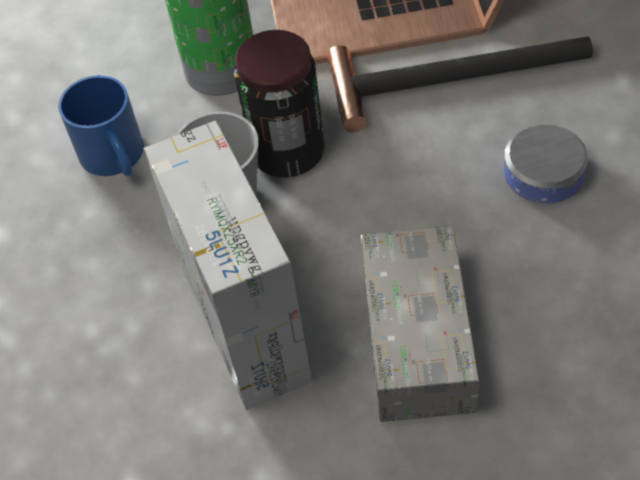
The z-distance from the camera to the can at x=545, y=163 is one hundred fourteen centimetres.
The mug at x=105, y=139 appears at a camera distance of one hundred seventeen centimetres.
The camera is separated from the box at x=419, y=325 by one hundred one centimetres.
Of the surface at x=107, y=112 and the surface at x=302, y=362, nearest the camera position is the surface at x=302, y=362.
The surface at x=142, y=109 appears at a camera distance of one hundred twenty-seven centimetres.
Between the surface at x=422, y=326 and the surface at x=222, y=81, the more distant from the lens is the surface at x=222, y=81.
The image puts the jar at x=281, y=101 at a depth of one hundred nine centimetres.
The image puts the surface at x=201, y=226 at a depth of ninety-one centimetres.
